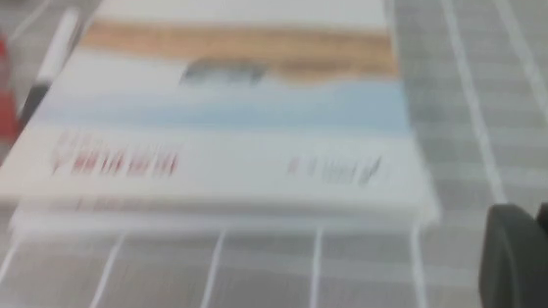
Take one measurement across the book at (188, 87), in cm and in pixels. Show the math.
Actual span ≈ 21.2 cm
Edge pixels: (55, 81), (404, 98)
Span in the image = √((404 - 55)² + (98 - 81)²) = 349 px
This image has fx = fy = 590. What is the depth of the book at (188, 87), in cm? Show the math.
Distance = focal length · actual span / span in the image = 590 · 21.2 / 349 = 35.8 cm
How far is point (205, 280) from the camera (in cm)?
27.4
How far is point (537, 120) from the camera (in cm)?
37.8
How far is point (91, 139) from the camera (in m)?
0.32
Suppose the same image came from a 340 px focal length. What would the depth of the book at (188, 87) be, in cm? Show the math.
Distance = focal length · actual span / span in the image = 340 · 21.2 / 349 = 20.7 cm
